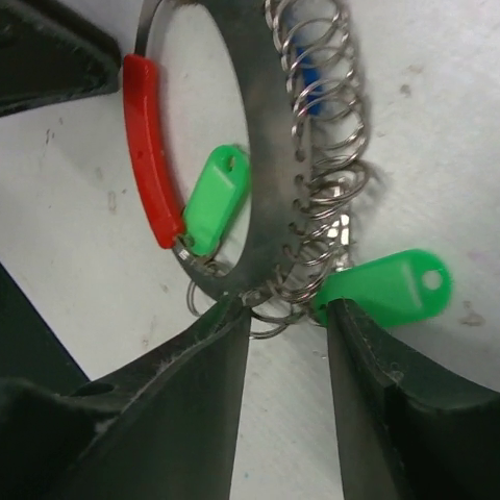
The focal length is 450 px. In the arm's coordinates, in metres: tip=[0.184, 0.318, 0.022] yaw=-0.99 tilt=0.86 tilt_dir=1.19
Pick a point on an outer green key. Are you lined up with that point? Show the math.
Outer green key: pixel (223, 181)
Going straight down, the gripper lands at: (306, 295)
Error right in the picture ≈ -0.040 m
Error up in the picture ≈ 0.038 m
Picture right, in the arm's axes = (cos(yaw), sin(yaw)) = (cos(-0.99), sin(-0.99)) = (0.549, -0.836)
Picture up, in the arm's axes = (-sin(yaw), cos(yaw)) = (0.836, 0.549)
Move = error right · picture right + error up · picture up = -0.040 · (0.549, -0.836) + 0.038 · (0.836, 0.549) = (0.010, 0.054) m
New position = tip + move = (0.184, 0.318) + (0.010, 0.054) = (0.194, 0.372) m
Length of the move = √(0.010² + 0.054²) = 0.055 m
Lined up (within 0.02 m)? 0.055 ≥ 0.02, so no
